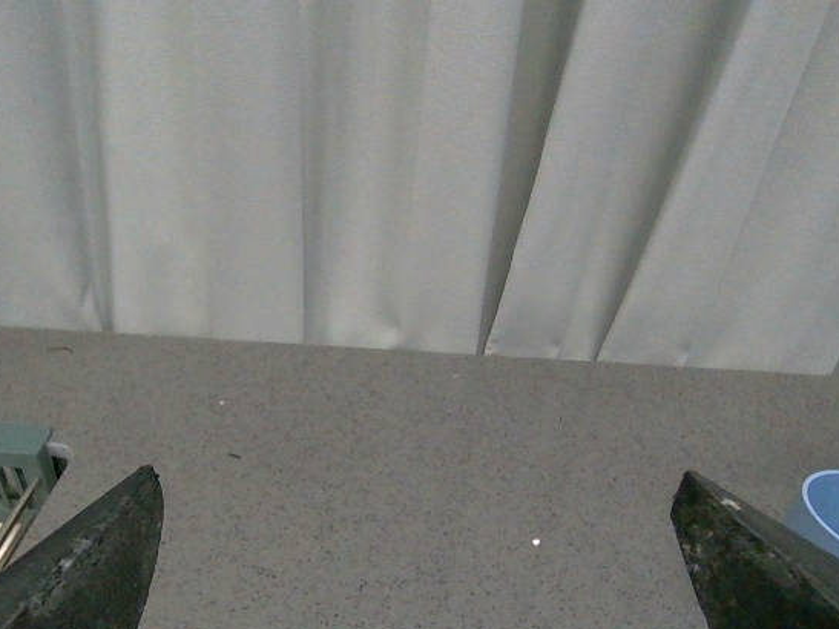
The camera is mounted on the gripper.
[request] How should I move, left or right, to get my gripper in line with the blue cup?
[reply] right
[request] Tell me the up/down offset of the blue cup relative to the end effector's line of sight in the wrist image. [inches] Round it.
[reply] That's 7 inches down, gripper frame.
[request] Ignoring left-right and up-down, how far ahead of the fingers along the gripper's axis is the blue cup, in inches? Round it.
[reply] That'd be 7 inches.
